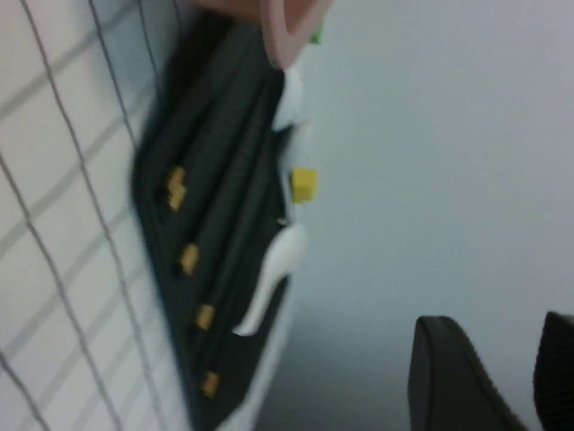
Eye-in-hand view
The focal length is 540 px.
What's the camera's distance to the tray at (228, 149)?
42.8cm.
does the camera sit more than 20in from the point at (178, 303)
no
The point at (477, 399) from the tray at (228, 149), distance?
That's roughly 36.0cm.
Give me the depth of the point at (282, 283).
It's about 68.1cm away.
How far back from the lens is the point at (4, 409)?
Its depth is about 22.5cm.
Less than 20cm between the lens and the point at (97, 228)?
no
